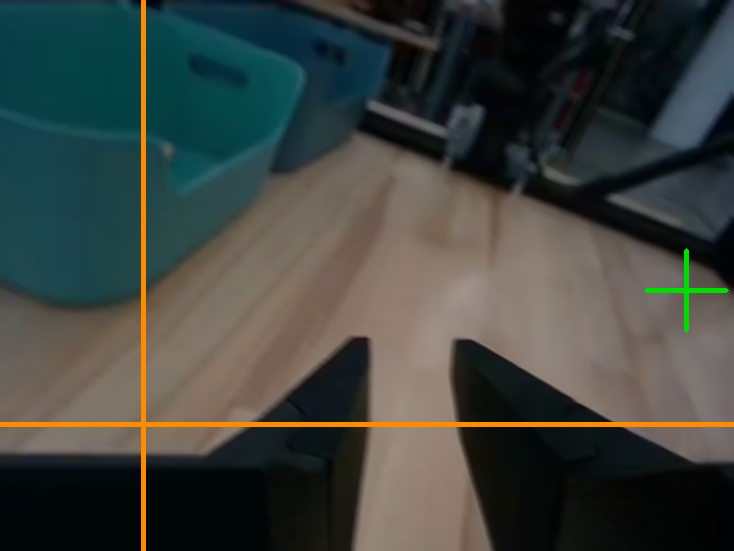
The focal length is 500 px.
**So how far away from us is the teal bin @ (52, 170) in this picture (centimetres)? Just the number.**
22.9

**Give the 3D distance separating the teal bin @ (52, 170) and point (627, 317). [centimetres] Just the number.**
49.7

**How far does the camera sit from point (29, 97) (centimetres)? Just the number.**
37.3

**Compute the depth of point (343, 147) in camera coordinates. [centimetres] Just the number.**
65.4

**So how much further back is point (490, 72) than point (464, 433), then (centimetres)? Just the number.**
56.1

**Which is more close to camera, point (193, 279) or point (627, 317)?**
point (193, 279)

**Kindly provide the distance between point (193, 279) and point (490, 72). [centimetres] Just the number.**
50.0

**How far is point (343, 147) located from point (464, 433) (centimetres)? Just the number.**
59.5

